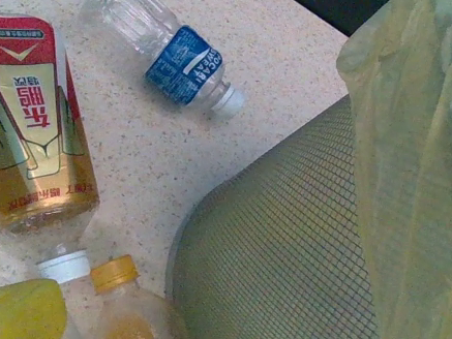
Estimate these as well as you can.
<question>Would a small pan to the left move the red-label bottle at (28, 124) closer to the edge of the picture?
[a] yes
[b] no</question>
<answer>[b] no</answer>
<question>Sideways bump of the blue-label bottle at (173, 61) with the gripper: leading edge is left or right, camera view?
[a] right
[b] left</question>
<answer>[b] left</answer>
<question>If the red-label bottle at (28, 124) tows the blue-label bottle at (173, 61) behind it, which way is the pair heading in the image, right or left?
[a] right
[b] left</question>
<answer>[b] left</answer>
